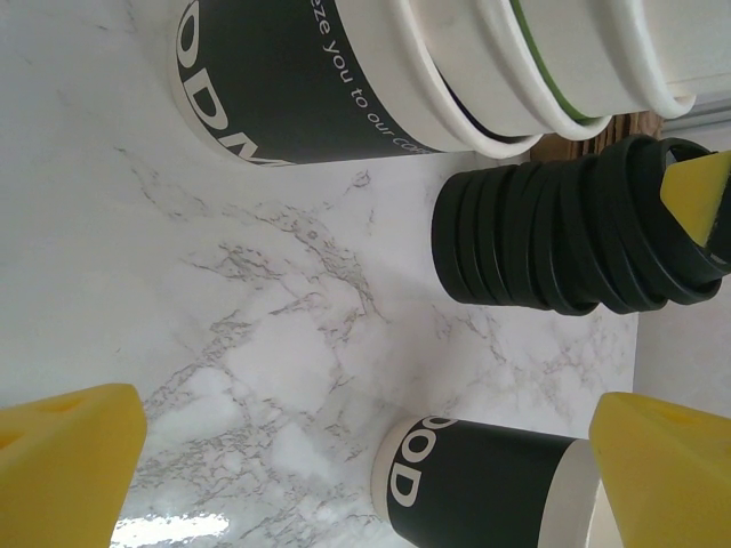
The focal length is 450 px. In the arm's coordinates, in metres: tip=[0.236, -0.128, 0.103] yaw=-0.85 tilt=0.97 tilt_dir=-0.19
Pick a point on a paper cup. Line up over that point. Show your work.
Paper cup: pixel (463, 484)
Spot straight below the gripper: (168, 355)
Gap right in the image ≈ 0.108 m
Gap up in the image ≈ -0.064 m
Image right, in the arm's axes = (cos(yaw), sin(yaw)) = (cos(-0.85), sin(-0.85)) = (0.660, -0.751)
Image up, in the arm's axes = (-sin(yaw), cos(yaw)) = (0.751, 0.660)
Move = gap right · image right + gap up · image up = 0.108 · (0.660, -0.751) + (-0.064) · (0.751, 0.660) = (0.023, -0.123) m
Target = tip + move = (0.236, -0.128) + (0.023, -0.123) = (0.259, -0.251) m
Distance to move = √(0.023² + (-0.123)²) = 0.125 m
Lined up before the move (within 0.02 m)? 0.125 ≥ 0.02, so no
